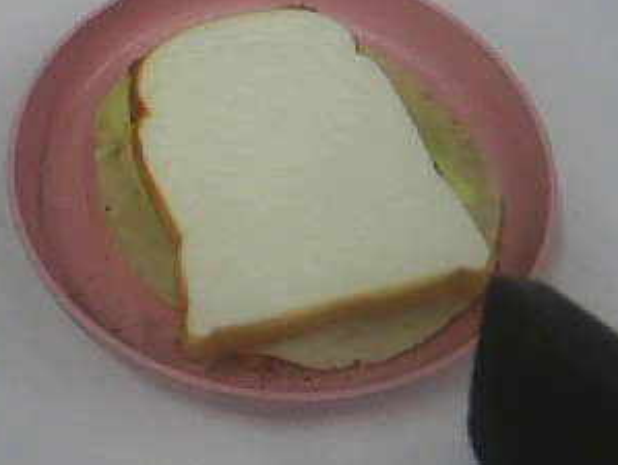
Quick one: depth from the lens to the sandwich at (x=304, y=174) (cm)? ~37.5 cm
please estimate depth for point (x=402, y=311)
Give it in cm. ~37.5 cm
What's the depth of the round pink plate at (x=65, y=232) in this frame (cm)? ~39.9 cm
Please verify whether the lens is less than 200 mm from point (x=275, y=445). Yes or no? no
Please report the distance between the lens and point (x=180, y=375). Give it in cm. ~35.4 cm
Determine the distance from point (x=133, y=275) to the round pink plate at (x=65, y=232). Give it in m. ~0.033 m
